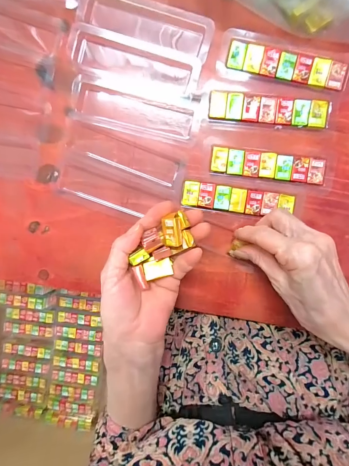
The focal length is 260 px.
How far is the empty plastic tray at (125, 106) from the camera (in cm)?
28.1
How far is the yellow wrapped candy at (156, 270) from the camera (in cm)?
24.0
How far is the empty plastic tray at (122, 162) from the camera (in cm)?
28.9
